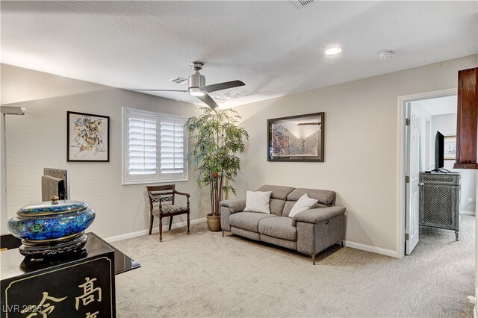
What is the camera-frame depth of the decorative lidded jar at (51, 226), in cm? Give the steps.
Edges: (8, 230), (95, 212)
Real size parallel to the image plane ~ 34.6 cm
Size in pixels = sqrt((95 - 8)**2 + (230 - 212)**2) = 89 px
Focal length ~ 250 px
Distance = focal length * real size / size in pixels = 250 * 34.6 / 89 = 97.2 cm
